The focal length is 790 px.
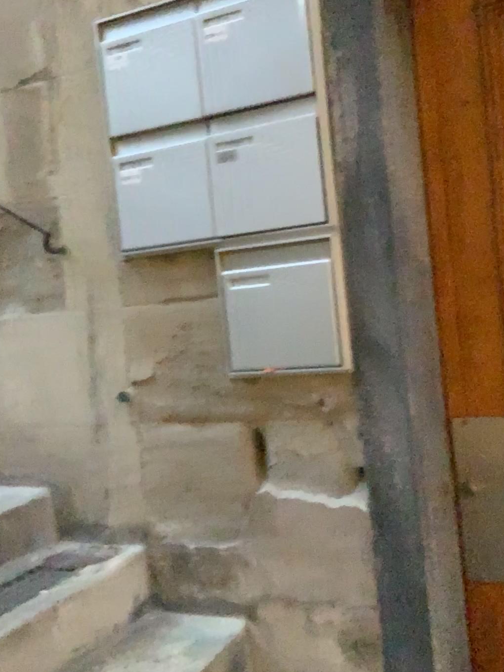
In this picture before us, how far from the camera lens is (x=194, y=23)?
1.99 meters

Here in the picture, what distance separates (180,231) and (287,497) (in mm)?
727

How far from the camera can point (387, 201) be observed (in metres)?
1.79

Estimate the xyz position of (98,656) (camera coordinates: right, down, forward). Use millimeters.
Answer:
(-361, 753, 1883)

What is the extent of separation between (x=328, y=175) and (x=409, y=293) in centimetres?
34

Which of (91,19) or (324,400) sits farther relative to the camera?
(91,19)

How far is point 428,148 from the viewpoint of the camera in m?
1.96

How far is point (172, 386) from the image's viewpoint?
6.99 feet

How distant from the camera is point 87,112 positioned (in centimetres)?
218

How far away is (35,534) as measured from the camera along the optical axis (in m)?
2.18

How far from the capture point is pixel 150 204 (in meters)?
2.09

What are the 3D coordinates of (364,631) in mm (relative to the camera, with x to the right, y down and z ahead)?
(270, 702, 1899)

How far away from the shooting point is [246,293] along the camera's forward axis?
1.96 metres

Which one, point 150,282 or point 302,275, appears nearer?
point 302,275

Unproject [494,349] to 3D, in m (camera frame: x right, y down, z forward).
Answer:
(0.59, 0.03, 1.93)

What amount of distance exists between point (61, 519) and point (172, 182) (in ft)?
3.32

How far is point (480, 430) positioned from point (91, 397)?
106cm

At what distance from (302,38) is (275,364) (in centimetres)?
78

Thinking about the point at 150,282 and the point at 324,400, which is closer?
the point at 324,400

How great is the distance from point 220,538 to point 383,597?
0.47 metres

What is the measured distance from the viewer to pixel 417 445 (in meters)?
1.84
